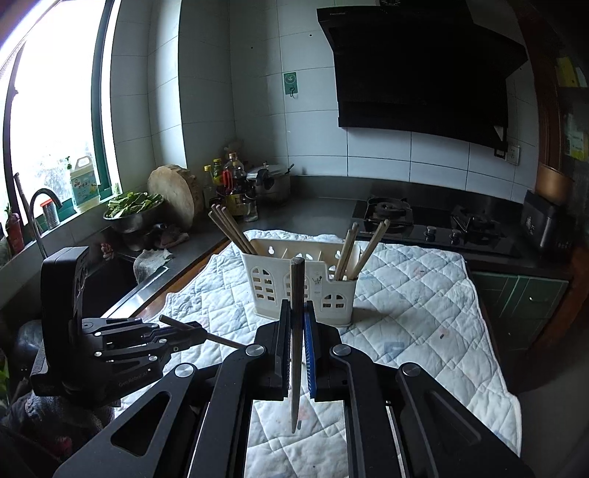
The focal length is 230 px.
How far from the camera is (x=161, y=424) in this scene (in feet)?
0.137

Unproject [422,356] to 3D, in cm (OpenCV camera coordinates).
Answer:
(21.8, 17.8, 30.7)

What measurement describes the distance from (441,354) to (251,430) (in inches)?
12.83

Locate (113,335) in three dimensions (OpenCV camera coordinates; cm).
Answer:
(-16.6, 7.9, 15.0)

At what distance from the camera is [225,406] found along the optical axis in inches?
2.06

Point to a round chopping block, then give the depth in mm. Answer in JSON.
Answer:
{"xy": [173, 195], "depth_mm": 815}

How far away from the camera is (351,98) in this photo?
84.2cm

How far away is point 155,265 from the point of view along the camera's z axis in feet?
2.185

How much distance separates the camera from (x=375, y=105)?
82.9 centimetres

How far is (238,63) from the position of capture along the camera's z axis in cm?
96.2

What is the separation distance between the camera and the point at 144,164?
918mm

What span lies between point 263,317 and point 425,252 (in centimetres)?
49.5

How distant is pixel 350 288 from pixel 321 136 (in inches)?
37.91

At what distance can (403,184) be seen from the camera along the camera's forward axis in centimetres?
100.7

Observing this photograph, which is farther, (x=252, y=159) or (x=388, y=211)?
(x=252, y=159)

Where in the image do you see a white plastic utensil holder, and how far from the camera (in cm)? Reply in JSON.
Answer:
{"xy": [316, 295], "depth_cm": 36.7}

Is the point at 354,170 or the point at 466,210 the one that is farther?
the point at 354,170

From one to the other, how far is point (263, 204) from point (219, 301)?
2.357 ft

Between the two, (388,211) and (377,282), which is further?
(388,211)

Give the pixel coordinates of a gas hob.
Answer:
(423,221)
